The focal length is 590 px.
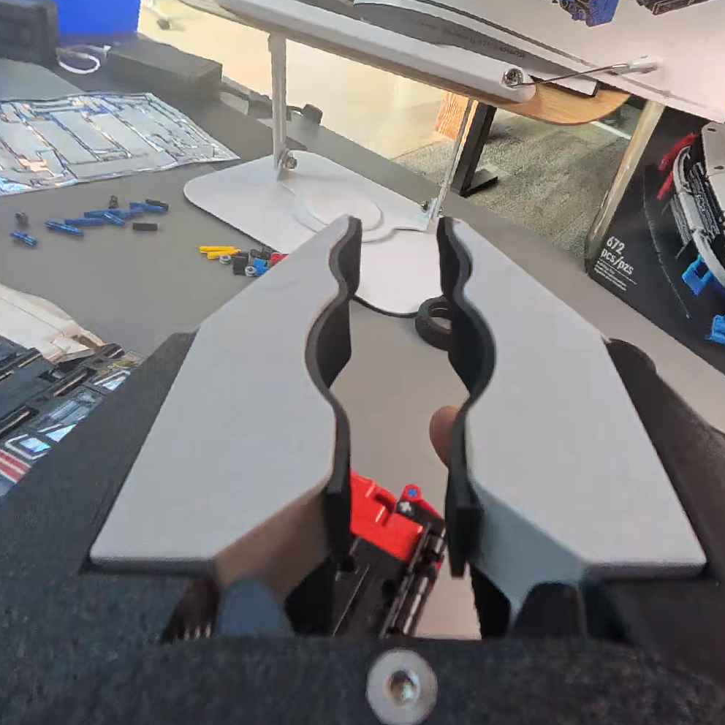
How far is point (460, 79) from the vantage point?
34.3cm

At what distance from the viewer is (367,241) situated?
461 millimetres

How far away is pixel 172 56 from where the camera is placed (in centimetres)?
62.4

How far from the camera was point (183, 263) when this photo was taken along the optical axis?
0.403m

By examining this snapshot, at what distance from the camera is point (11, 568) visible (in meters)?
0.069

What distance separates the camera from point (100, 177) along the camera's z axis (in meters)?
0.459

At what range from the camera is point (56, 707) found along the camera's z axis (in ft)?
0.183

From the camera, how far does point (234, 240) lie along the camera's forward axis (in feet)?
1.426

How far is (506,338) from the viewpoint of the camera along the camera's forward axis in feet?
0.307

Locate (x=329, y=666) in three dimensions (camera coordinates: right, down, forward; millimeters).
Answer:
(-2, 25, 56)

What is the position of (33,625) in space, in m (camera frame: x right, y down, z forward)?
(-0.031, 0.024, 0.065)
